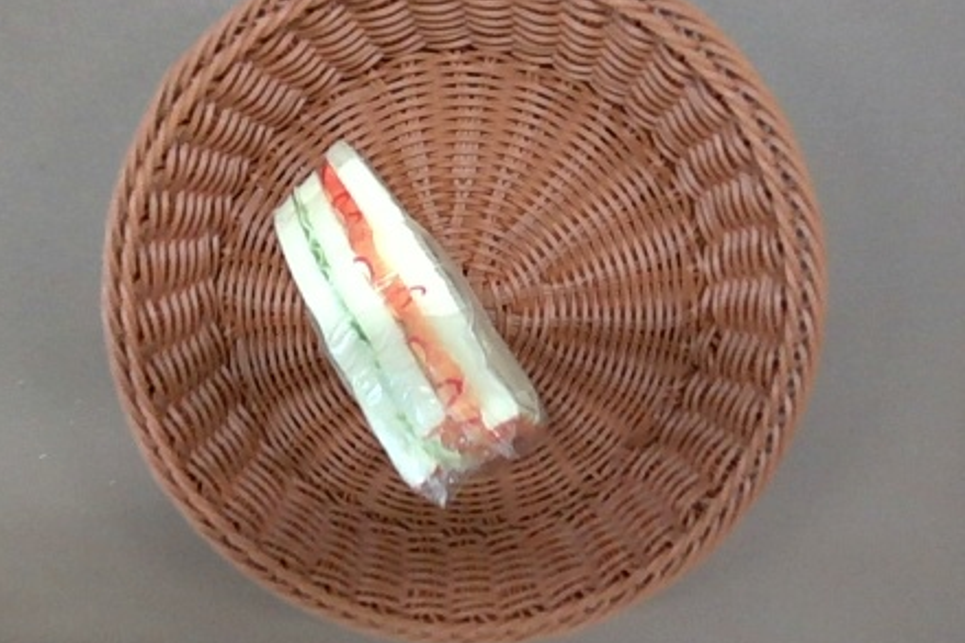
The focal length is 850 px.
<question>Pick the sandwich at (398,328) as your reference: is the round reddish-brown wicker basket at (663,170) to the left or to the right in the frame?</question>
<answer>right</answer>
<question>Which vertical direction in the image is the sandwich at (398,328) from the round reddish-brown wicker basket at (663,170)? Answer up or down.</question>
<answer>down</answer>
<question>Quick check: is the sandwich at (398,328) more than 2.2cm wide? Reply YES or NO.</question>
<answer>YES</answer>
